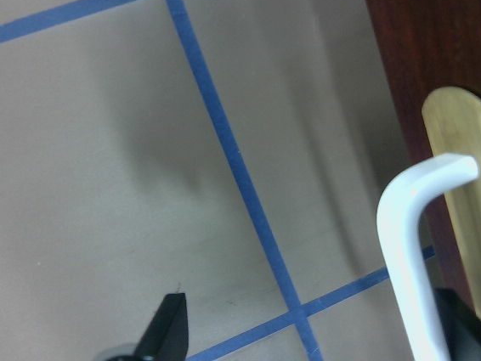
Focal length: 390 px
I need to point straight at the handle at 404,199. How much left/right, how much up/down?
3.1 centimeters right, then 4.7 centimeters up
From the camera, how far is the handle at 404,199?
About 13.1 centimeters
